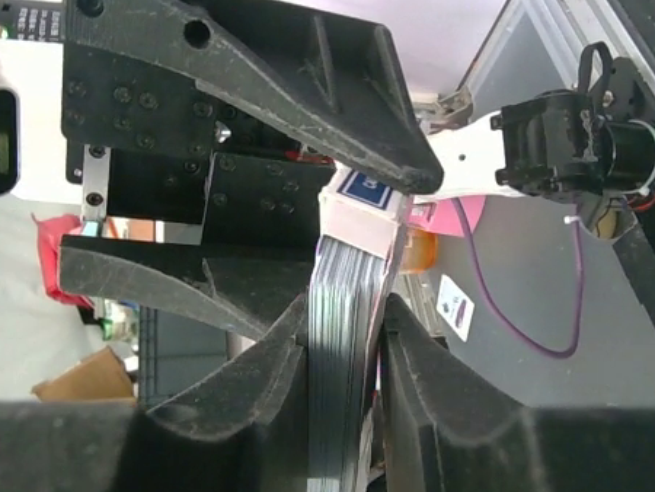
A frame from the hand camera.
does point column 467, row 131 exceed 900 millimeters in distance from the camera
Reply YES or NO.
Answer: NO
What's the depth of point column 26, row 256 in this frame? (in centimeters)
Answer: 274.8 centimeters.
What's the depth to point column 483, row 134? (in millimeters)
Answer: It's about 463 millimeters away.
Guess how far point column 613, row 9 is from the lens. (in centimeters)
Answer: Around 53.2 centimeters.
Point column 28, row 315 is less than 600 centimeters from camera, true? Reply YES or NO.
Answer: YES
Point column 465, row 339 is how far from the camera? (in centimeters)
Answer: Roughly 82.8 centimeters from the viewpoint.
